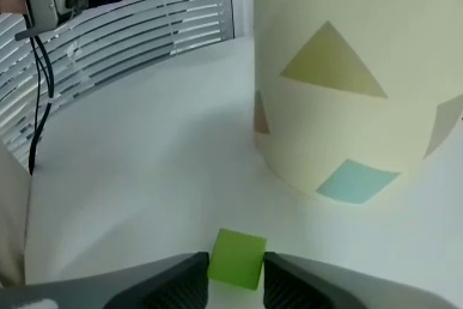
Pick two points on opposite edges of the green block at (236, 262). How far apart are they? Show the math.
Real span ≈ 3.3 cm
Edges: (231, 286), (243, 234)
Span in pixels = √((243 − 231)² + (286 − 234)²) = 53 px
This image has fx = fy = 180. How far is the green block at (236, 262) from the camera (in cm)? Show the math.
Distance = focal length × real span ÷ span in pixels = 180 × 3.3 ÷ 53 = 11.2 cm
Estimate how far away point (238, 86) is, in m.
0.27
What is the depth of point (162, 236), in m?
0.14
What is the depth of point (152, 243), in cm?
13.5
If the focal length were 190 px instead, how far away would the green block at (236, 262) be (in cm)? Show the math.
Distance = focal length × real span ÷ span in pixels = 190 × 3.3 ÷ 53 = 11.8 cm
